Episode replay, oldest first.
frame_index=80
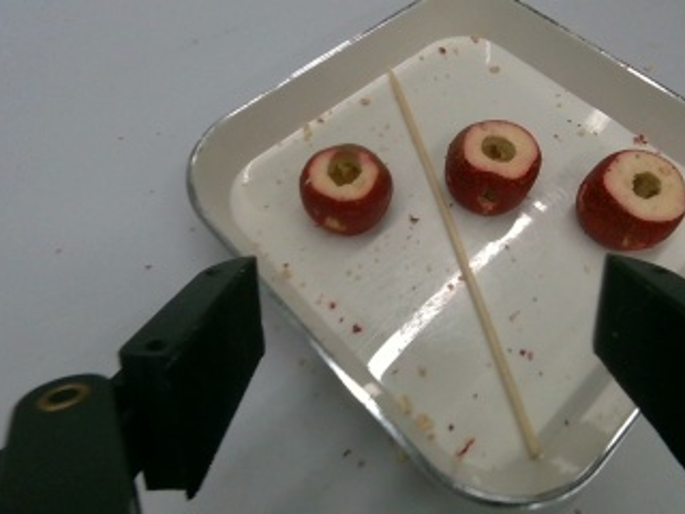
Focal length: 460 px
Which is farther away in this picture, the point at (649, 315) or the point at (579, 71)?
the point at (579, 71)
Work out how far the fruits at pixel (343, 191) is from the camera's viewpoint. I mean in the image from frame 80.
around 140 mm
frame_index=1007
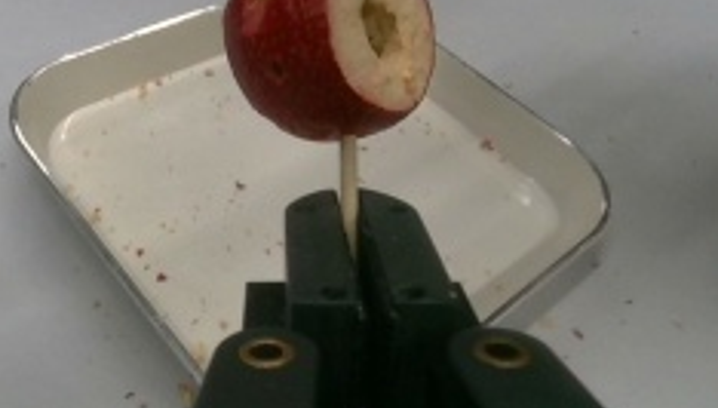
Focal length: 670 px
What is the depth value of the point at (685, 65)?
around 321 mm
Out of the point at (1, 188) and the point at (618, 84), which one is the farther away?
the point at (618, 84)
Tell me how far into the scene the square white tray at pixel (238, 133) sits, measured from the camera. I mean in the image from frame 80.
around 163 mm
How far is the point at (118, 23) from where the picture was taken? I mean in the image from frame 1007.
around 255 mm
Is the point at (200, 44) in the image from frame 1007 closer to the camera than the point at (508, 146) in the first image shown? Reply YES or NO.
NO
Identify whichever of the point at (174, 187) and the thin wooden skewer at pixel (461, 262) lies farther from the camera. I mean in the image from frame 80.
the point at (174, 187)
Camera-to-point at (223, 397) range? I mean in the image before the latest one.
around 77 mm
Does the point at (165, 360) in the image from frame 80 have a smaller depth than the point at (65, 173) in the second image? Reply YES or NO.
YES
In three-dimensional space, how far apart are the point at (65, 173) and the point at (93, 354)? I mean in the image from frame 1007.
around 63 mm
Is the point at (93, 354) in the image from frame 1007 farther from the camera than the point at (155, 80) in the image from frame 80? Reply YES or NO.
NO
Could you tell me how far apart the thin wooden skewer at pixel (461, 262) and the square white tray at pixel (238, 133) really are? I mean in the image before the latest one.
around 88 mm
